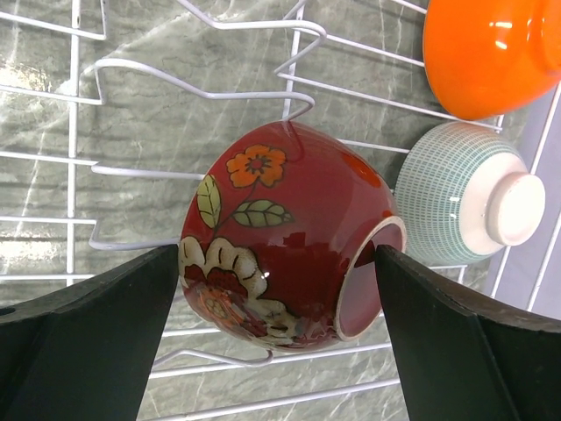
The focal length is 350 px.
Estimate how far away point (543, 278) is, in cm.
33.3
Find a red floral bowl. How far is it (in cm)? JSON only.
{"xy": [289, 215], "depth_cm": 12.7}
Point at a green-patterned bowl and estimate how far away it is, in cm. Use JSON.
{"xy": [470, 201], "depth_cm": 22.3}
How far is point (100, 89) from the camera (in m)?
0.185
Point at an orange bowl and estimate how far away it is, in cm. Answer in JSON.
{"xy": [492, 52], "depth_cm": 20.5}
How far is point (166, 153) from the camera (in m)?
0.206
